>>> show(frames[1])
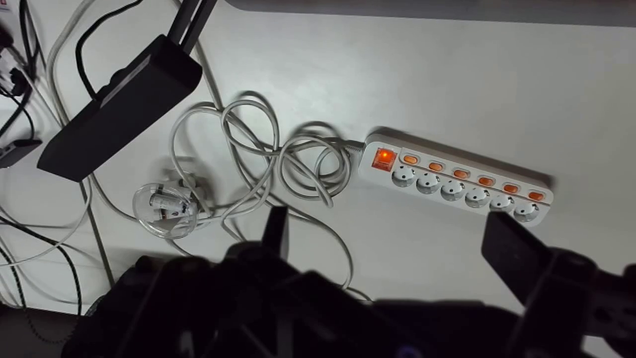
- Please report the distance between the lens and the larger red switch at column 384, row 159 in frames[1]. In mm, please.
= 588
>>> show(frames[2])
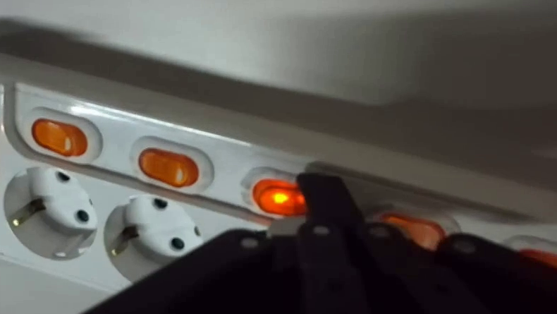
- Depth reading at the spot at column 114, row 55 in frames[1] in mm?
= 594
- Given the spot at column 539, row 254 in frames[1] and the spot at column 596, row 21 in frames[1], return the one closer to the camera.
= spot at column 539, row 254 in frames[1]
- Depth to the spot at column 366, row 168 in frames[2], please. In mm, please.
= 165
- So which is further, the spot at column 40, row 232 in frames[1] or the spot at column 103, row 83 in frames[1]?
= spot at column 40, row 232 in frames[1]
